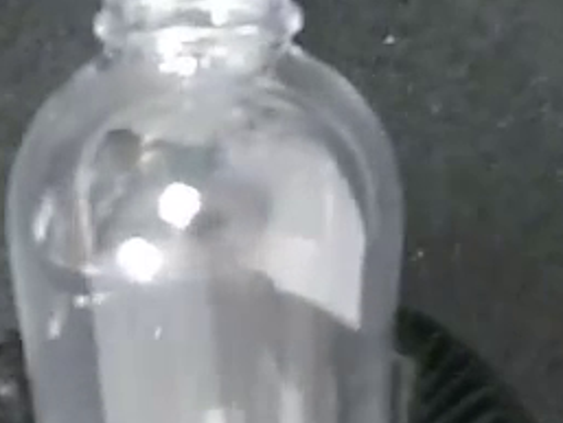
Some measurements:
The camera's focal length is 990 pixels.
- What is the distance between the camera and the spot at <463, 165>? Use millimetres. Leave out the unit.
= 127
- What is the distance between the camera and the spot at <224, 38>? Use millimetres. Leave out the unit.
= 107
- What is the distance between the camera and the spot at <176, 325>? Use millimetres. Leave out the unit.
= 107
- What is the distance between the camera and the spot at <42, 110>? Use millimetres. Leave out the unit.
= 118
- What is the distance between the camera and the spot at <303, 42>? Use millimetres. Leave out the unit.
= 117
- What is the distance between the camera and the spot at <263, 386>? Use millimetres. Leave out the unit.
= 111
